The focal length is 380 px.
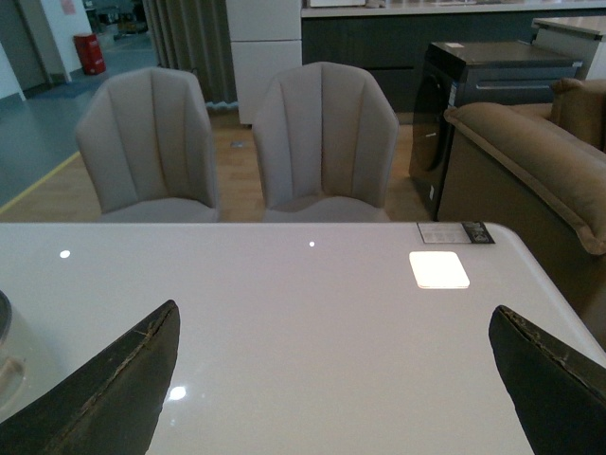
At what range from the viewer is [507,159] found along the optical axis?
1.248m

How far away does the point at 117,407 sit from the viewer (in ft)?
0.235

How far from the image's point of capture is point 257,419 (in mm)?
434

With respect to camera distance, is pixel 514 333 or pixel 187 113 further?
pixel 187 113

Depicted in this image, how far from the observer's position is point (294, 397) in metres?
0.459

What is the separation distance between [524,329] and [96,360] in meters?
0.094

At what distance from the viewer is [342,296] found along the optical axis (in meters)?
0.613

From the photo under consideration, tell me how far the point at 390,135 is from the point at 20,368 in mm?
1036

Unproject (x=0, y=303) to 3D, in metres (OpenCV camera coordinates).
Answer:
(-0.307, 0.073, 0.378)

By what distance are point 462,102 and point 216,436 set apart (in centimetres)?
167.2

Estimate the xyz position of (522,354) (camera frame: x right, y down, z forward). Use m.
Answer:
(0.050, 0.028, 0.086)

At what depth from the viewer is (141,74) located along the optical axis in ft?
3.759

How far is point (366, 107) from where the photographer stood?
113.8 centimetres

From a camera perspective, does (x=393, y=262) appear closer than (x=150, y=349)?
No

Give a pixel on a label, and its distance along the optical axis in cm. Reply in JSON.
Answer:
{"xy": [456, 232], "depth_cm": 76.3}

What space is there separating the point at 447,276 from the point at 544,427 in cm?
60.4

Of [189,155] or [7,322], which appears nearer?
[7,322]

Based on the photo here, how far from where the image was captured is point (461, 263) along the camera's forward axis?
2.220ft
